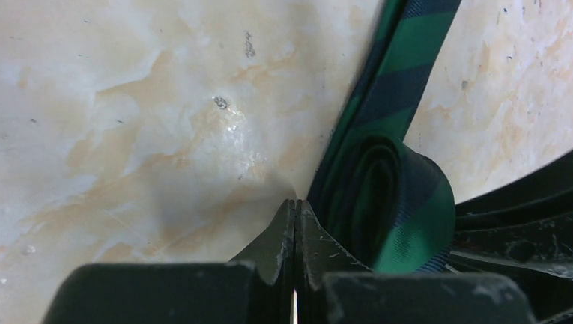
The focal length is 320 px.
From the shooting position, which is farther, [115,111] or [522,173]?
[522,173]

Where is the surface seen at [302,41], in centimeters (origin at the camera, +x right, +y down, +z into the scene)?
(0.7, -5.3, 14.2)

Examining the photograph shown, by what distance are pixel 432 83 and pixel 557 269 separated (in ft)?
0.400

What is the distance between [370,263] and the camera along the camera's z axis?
12.2 cm

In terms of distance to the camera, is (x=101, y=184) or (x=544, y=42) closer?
(x=101, y=184)

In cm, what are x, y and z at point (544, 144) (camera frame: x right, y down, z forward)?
(24.0, -1.6, 29.1)

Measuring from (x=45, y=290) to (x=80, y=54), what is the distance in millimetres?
78

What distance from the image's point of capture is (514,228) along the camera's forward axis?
4.80 inches

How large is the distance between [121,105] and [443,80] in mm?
178

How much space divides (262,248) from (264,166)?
0.189ft

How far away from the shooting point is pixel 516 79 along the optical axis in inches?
9.61

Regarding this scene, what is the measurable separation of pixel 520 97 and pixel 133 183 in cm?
28.5

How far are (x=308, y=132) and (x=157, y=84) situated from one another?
0.223 feet

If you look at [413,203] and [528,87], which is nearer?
[413,203]

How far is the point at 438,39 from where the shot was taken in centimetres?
17.8

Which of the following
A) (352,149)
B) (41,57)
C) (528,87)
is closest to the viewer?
(41,57)

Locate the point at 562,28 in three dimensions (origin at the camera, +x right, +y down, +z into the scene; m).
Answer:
(0.236, -0.115, 0.269)

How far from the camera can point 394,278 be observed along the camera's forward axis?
33 millimetres

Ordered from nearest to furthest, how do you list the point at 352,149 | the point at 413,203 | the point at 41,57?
the point at 41,57 < the point at 413,203 < the point at 352,149

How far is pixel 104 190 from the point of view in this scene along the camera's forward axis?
11.2 cm

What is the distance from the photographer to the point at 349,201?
14.5 centimetres

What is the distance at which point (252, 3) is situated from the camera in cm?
12.7

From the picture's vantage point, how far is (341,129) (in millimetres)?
159
